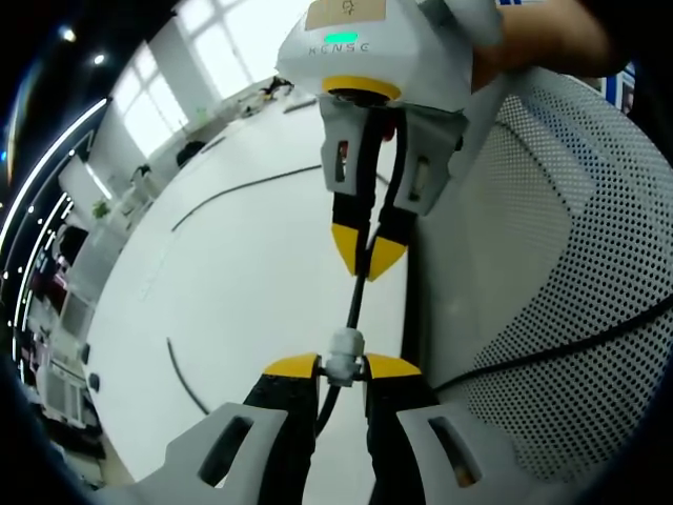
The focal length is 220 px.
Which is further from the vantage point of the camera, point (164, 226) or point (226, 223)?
point (164, 226)

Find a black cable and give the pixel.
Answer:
(354, 299)

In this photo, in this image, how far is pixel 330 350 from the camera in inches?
4.23

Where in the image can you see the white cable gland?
(344, 349)

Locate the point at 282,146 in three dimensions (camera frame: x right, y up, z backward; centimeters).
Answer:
(-17.4, 32.4, -59.8)

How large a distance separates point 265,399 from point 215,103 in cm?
273.7

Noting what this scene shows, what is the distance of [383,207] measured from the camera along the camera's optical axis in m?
0.130

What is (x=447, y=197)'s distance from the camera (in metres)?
0.259

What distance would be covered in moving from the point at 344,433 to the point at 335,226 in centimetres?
19.3

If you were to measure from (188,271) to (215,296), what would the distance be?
0.413 ft

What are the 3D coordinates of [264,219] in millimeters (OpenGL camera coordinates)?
(-141, 66, -394)

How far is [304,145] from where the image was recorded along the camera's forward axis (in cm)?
55.0

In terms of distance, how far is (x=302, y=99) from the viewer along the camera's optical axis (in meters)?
0.956

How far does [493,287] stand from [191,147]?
1.664 m

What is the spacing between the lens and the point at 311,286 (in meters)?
0.277

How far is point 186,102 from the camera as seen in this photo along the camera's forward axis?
166.5cm

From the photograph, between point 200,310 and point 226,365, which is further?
point 200,310

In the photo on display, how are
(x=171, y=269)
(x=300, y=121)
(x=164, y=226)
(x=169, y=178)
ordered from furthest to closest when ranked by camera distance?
(x=169, y=178)
(x=300, y=121)
(x=164, y=226)
(x=171, y=269)

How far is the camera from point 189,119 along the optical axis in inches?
72.07
